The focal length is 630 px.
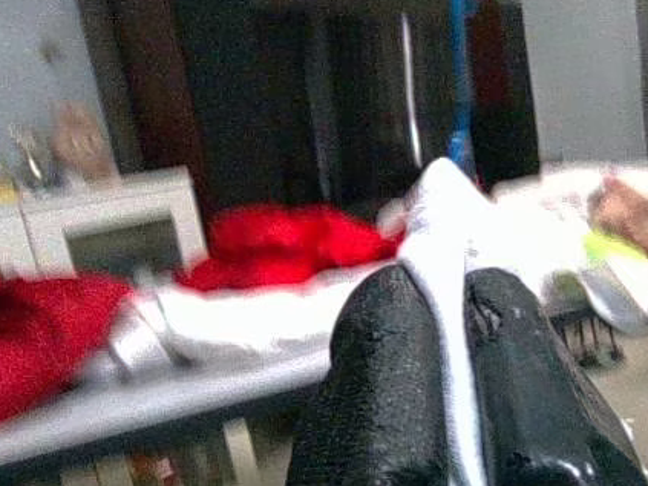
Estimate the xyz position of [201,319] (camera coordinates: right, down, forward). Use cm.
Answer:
(-9.7, 6.2, 51.2)

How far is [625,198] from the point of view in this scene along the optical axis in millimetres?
593

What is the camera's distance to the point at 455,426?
6.4 centimetres

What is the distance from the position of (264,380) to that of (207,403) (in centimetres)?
4.3

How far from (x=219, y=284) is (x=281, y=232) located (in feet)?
0.339

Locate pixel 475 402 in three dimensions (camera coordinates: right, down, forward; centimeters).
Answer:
(1.6, 1.7, 6.5)

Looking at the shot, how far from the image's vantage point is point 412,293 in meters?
0.077

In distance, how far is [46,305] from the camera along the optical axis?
528mm

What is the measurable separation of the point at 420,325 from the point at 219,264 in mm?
732

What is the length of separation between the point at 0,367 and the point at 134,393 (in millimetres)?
96

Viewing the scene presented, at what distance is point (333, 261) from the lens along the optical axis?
2.298 ft

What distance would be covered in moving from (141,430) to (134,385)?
0.200 feet

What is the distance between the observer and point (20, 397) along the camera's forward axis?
0.454 m

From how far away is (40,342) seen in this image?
19.55 inches

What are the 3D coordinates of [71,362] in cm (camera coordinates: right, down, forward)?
(-18.7, 9.0, 48.5)

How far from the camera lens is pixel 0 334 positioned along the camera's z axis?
509 millimetres

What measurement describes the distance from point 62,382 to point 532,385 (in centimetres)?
48.0

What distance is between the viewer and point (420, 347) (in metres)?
0.069
